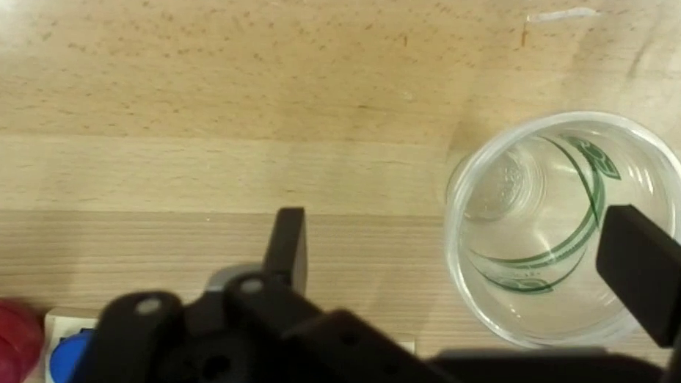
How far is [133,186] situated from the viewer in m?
0.316

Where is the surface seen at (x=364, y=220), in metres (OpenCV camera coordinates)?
(0.014, 0.017, 0.320)

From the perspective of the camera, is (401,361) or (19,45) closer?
(401,361)

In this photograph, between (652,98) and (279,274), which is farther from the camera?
(652,98)

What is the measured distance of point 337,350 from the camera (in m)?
0.084

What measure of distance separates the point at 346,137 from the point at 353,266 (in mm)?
78

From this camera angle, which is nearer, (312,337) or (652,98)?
(312,337)

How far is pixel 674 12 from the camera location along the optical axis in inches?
11.77

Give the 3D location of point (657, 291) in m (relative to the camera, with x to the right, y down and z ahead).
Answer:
(0.075, 0.024, 0.124)

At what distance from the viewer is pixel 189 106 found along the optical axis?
12.07 inches

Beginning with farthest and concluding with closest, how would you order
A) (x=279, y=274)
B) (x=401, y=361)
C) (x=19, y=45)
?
1. (x=19, y=45)
2. (x=279, y=274)
3. (x=401, y=361)

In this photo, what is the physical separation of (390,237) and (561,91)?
13.1cm

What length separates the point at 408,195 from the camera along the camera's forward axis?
31.7 cm

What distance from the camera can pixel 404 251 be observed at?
1.064 ft

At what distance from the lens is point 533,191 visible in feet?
1.018

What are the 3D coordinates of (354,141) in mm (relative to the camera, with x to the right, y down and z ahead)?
(8, -29, 311)

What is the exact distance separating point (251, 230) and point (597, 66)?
222 millimetres

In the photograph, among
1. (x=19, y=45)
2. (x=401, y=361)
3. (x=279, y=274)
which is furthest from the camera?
(x=19, y=45)

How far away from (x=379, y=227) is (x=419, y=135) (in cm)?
6.0

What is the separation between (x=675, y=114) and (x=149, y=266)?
325 mm

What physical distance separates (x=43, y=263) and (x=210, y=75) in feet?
0.488

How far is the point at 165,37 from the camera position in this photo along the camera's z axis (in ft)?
0.982

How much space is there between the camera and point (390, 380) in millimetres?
77
